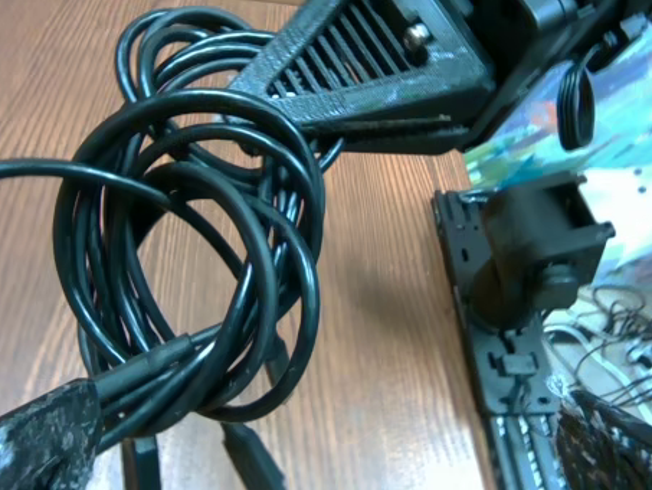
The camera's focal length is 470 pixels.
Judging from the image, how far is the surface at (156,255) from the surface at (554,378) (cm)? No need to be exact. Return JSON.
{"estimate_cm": 38}
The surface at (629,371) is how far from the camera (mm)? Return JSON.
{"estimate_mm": 1377}
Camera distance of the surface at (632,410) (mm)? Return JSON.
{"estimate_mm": 1314}
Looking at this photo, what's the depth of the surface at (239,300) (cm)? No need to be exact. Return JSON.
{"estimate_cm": 12}
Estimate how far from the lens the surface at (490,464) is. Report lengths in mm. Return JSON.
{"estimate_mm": 378}
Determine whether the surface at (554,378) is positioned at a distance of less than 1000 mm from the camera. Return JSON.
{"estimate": true}
